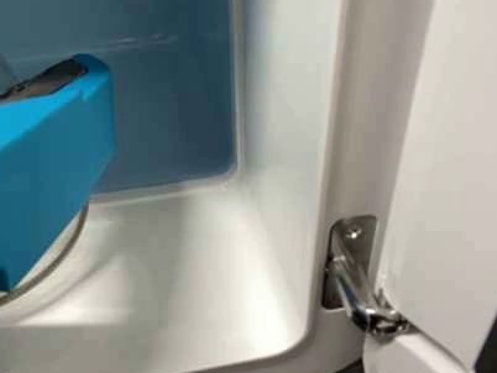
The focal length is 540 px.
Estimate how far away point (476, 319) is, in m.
0.11
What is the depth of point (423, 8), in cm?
9.7
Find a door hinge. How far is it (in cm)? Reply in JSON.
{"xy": [346, 284], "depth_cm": 14.0}
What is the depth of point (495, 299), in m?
0.10
